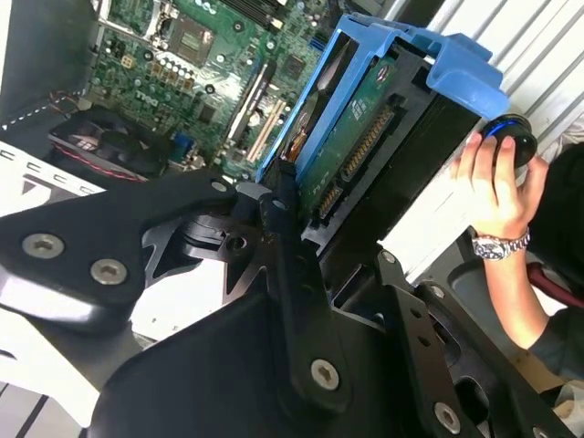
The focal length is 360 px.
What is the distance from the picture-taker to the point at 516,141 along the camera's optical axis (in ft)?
1.344

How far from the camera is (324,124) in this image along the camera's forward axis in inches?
5.74

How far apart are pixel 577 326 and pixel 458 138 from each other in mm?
703

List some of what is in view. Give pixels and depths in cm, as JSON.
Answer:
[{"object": "disk", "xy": [352, 145], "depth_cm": 11.6}]

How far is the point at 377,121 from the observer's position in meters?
0.110

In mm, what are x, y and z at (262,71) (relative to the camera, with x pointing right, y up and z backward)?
(-26, 138, -341)

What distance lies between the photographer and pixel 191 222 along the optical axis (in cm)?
10.3

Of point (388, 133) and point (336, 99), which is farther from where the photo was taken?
point (336, 99)

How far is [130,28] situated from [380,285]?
397mm

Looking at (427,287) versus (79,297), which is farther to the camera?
(427,287)

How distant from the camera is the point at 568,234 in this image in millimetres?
705

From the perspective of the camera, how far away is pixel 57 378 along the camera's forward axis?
0.063m

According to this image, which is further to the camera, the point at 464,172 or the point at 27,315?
the point at 464,172

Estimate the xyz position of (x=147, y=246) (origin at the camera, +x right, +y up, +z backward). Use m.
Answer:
(-0.037, -0.008, -0.093)

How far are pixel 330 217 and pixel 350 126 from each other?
3.2 cm

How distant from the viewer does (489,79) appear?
0.312ft

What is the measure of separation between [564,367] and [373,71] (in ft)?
2.441

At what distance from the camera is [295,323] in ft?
0.232
